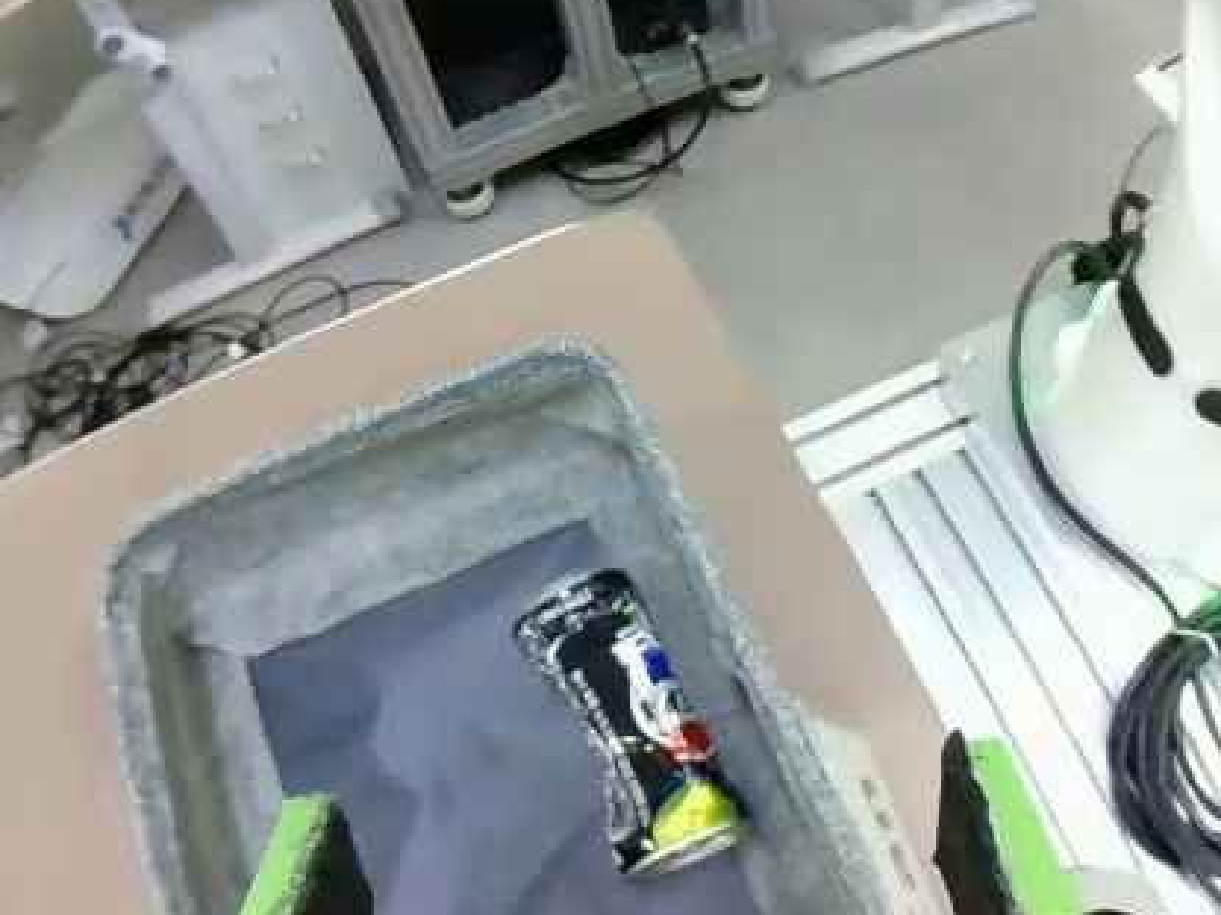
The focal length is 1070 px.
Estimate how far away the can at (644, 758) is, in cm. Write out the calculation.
True size ≈ 11.1 cm
Edge pixels: (559, 588), (696, 861)
Size in pixels = sqrt((696 - 559)^2 + (861 - 588)^2) = 305 px
Depth = focal length * true size / size in pixels = 1070 * 11.1 / 305 = 38.9 cm
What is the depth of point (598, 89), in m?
1.59
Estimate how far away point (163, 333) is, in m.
1.70
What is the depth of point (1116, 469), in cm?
49.7
